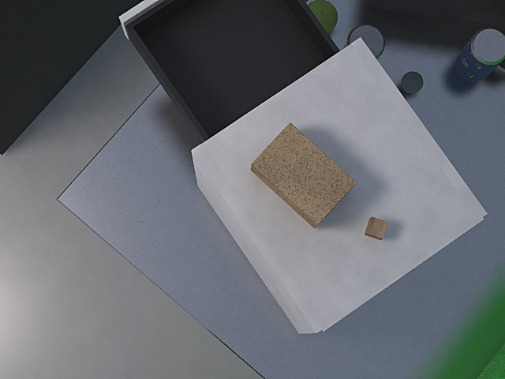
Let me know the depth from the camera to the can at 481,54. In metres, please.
1.77
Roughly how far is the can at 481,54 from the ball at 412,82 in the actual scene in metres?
0.14
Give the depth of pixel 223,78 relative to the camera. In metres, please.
1.63
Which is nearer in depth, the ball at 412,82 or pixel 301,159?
pixel 301,159
